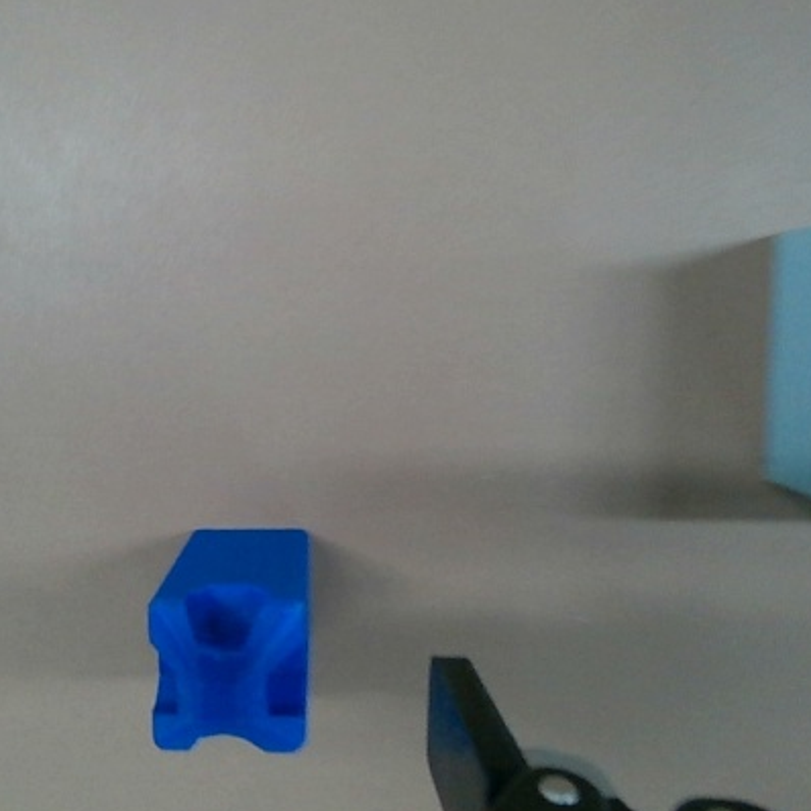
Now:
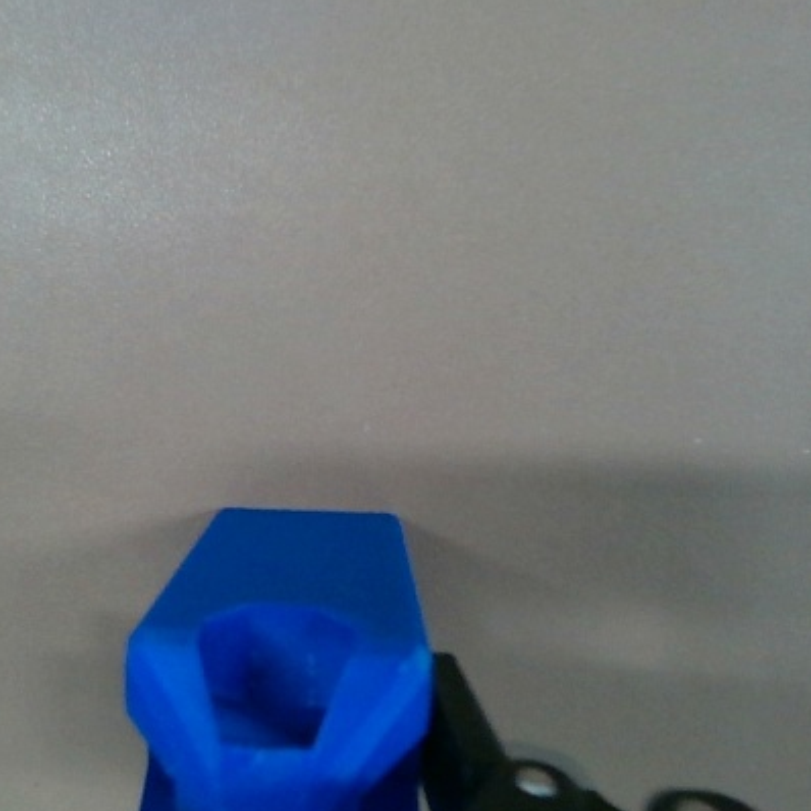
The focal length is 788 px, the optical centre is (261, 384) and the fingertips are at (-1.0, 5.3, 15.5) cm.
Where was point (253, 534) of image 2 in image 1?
[215, 544]
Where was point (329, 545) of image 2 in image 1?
[258, 549]
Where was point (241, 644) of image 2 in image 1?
[201, 606]
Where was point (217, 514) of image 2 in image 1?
[191, 534]
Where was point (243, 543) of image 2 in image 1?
[209, 549]
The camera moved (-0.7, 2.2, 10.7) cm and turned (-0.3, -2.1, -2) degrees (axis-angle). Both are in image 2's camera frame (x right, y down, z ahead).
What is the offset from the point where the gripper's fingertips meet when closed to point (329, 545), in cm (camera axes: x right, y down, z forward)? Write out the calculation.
Match in image 1: (258, 549)
Lens distortion: small
Corrected for the turn = (258, 549) rotated by (0.3, 2.1, 2) degrees = (281, 545)
Shift in x = 281 - 329 = -48 px
Pixels from centre = 281 - 261 = 20 px
Depth = (focal length · move right - pixels from centre · move ahead) / shift = (788 · (-0.7) - 20 · 10.7) / (-48) = (-551.6 - 214) / (-48) = -765.6 / (-48) = 16.0 cm
Right of the camera = (x - centre x) · depth / focal length = (329 - 261) · 16.0 / 788 = 1.4 cm
Down from the camera = (y - centre y) · depth / focal length = (545 - 384) · 16.0 / 788 = 3.3 cm
Offset = (right, down, depth) - fingertips = (1.4, 3.3, 16.0) - (-1.0, 5.3, 15.5) = (2.4, -2.0, 0.5) cm
Between the fingers? no
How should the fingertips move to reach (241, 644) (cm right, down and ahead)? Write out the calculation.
Match in image 1: (201, 606)
Lens distortion: small
Corrected for the turn = (201, 606) rotated by (0.3, 2.1, 2) degrees = (222, 599)
Shift in y = 599 - 644 = -45 px
Pixels from centre = 599 - 384 = 215 px
Depth = (focal length · move down - pixels from centre · move ahead) / shift = (788 · 2.2 - 215 · 10.7) / (-45) = (1733.6 - 2300.5) / (-45) = -566.9 / (-45) = 12.6 cm
Right of the camera = (x - centre x) · depth / focal length = (241 - 261) · 12.6 / 788 = -0.3 cm
Down from the camera = (y - centre y) · depth / focal length = (644 - 384) · 12.6 / 788 = 4.2 cm
Offset = (right, down, depth) - fingertips = (-0.3, 4.2, 12.6) - (-1.0, 5.3, 15.5) = (0.7, -1.1, -2.9) cm
Between the fingers? maybe
